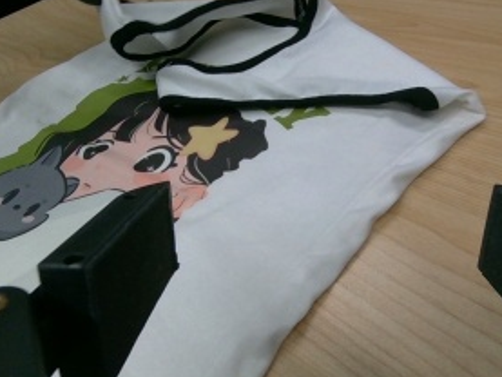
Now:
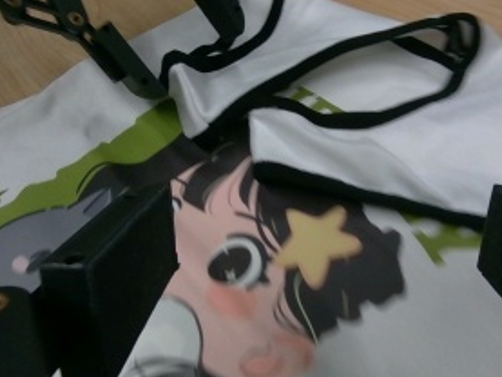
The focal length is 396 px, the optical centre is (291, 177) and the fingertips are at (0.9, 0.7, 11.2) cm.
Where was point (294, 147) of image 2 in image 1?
[187, 87]
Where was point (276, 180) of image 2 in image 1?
[179, 112]
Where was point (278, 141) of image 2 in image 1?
[174, 84]
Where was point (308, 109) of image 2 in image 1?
[196, 64]
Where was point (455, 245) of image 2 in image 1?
[303, 118]
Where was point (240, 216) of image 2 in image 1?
[156, 138]
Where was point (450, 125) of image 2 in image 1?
[298, 56]
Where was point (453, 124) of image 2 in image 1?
[300, 55]
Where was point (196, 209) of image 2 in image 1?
[124, 142]
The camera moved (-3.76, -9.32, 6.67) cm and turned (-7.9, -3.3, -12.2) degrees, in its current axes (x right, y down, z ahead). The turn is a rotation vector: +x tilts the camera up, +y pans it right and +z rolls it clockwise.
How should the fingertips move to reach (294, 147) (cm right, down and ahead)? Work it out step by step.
In image 1: (187, 87)
Lens distortion: small
Corrected for the turn = (187, 87) rotated by (7.9, 3.3, 12.2) degrees = (235, 11)
Shift in y = 11 - 147 = -136 px
Pixels from centre = 11 - 177 = -166 px
Depth = (focal length * move down - pixels from centre * move ahead) / shift = (396 * (-9.32) - (-166) * 6.67) / (-136) = (-3690.72 - (-1107.22)) / (-136) = -2583.5 / (-136) = 19.0 cm
Right of the camera = (x - centre x) * depth / focal length = (294 - 291) * 19.0 / 396 = 0.1 cm
Down from the camera = (y - centre y) * depth / focal length = (147 - 177) * 19.0 / 396 = -1.4 cm
Offset = (right, down, depth) - fingertips = (0.1, -1.4, 19.0) - (0.9, 0.7, 11.2) = (-0.8, -2.1, 7.8) cm
Between the fingers? no
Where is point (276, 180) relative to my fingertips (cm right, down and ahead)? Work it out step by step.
In image 1: (179, 112)
Lens distortion: small
Corrected for the turn = (179, 112) rotated by (7.9, 3.3, 12.2) degrees = (222, 35)
Shift in y = 35 - 180 = -145 px
Pixels from centre = 35 - 177 = -142 px
Depth = (focal length * move down - pixels from centre * move ahead) / shift = (396 * (-9.32) - (-142) * 6.67) / (-145) = (-3690.72 - (-947.14)) / (-145) = -2743.58 / (-145) = 18.9 cm
Right of the camera = (x - centre x) * depth / focal length = (276 - 291) * 18.9 / 396 = -0.7 cm
Down from the camera = (y - centre y) * depth / focal length = (180 - 177) * 18.9 / 396 = 0.1 cm
Offset = (right, down, depth) - fingertips = (-0.7, 0.1, 18.9) - (0.9, 0.7, 11.2) = (-1.6, -0.6, 7.7) cm
Between the fingers? no
